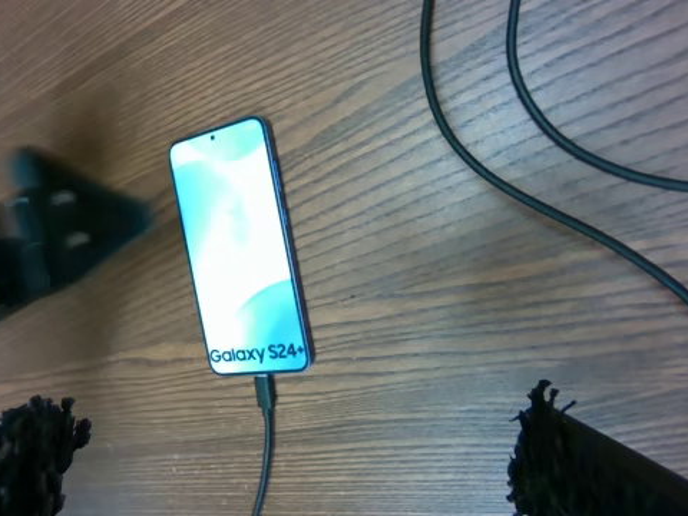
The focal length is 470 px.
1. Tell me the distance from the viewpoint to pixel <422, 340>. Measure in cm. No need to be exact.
27 centimetres.
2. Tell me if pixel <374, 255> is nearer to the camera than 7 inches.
No.
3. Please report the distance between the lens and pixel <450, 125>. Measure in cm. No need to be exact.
25 centimetres.
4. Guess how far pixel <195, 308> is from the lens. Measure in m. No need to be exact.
0.32 metres.
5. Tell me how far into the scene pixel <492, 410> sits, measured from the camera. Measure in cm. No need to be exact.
26 centimetres.
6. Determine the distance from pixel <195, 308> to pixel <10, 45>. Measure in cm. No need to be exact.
26 centimetres.
